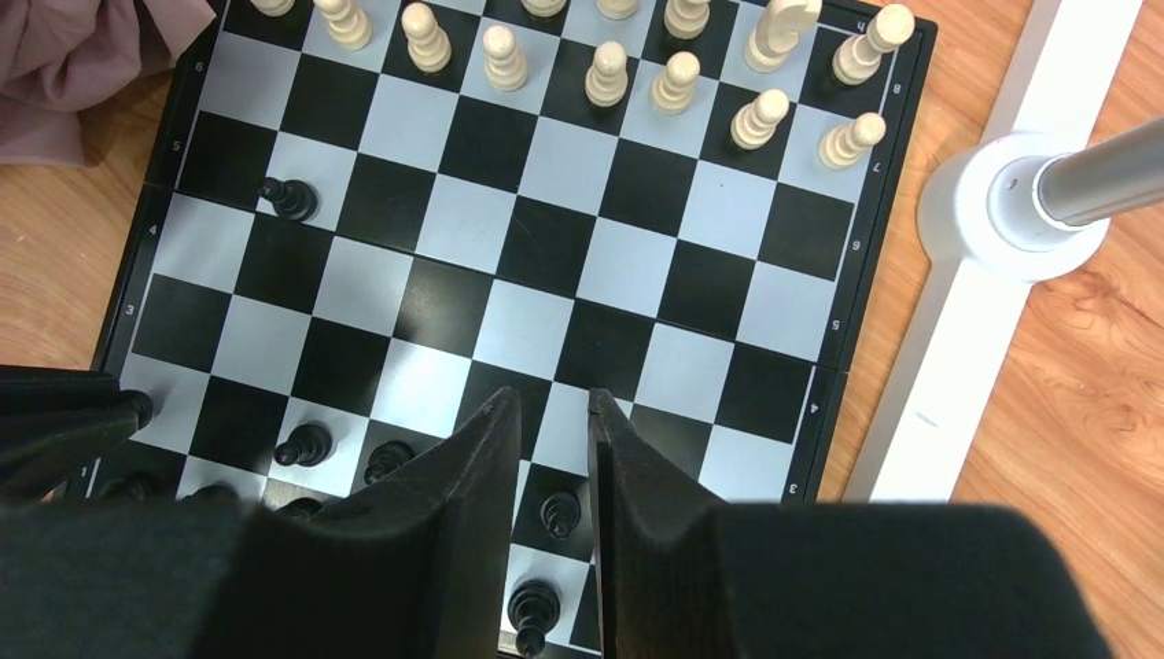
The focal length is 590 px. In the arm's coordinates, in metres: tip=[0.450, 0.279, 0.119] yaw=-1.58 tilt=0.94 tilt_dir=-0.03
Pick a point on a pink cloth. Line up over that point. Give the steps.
Pink cloth: at (83, 47)
Going straight down, the gripper lands at: (555, 392)
Offset right in the image ≈ -0.167 m
Offset up in the image ≈ 0.120 m
Image right, in the arm's axes = (cos(yaw), sin(yaw)) = (cos(-1.58), sin(-1.58)) = (-0.009, -1.000)
Image up, in the arm's axes = (-sin(yaw), cos(yaw)) = (1.000, -0.009)
Move = offset right × image right + offset up × image up = -0.167 × (-0.009, -1.000) + 0.120 × (1.000, -0.009) = (0.122, 0.166) m
New position = tip + move = (0.450, 0.279) + (0.122, 0.166) = (0.572, 0.445) m
Length of the move = √(0.122² + 0.166²) = 0.206 m
Lined up before moving (within 0.02 m)? 0.206 ≥ 0.02, so no
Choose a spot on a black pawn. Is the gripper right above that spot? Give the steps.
Black pawn: at (293, 198)
Going straight down, the gripper lands at: (555, 392)
Offset right in the image ≈ -0.096 m
Offset up in the image ≈ 0.070 m
Image right, in the arm's axes = (cos(yaw), sin(yaw)) = (cos(-1.58), sin(-1.58)) = (-0.009, -1.000)
Image up, in the arm's axes = (-sin(yaw), cos(yaw)) = (1.000, -0.009)
Move = offset right × image right + offset up × image up = -0.096 × (-0.009, -1.000) + 0.070 × (1.000, -0.009) = (0.071, 0.095) m
New position = tip + move = (0.450, 0.279) + (0.071, 0.095) = (0.521, 0.374) m
Length of the move = √(0.071² + 0.095²) = 0.119 m
Lined up (within 0.02 m)? 0.119 ≥ 0.02, so no
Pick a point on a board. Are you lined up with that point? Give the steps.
Board: at (551, 247)
Going straight down, the gripper lands at: (555, 392)
Offset right in the image ≈ -0.002 m
Offset up in the image ≈ 0.055 m
Image right, in the arm's axes = (cos(yaw), sin(yaw)) = (cos(-1.58), sin(-1.58)) = (-0.009, -1.000)
Image up, in the arm's axes = (-sin(yaw), cos(yaw)) = (1.000, -0.009)
Move = offset right × image right + offset up × image up = -0.002 × (-0.009, -1.000) + 0.055 × (1.000, -0.009) = (0.055, 0.002) m
New position = tip + move = (0.450, 0.279) + (0.055, 0.002) = (0.505, 0.281) m
Length of the move = √(0.055² + 0.002²) = 0.055 m
Lined up (within 0.02 m)? 0.055 ≥ 0.02, so no
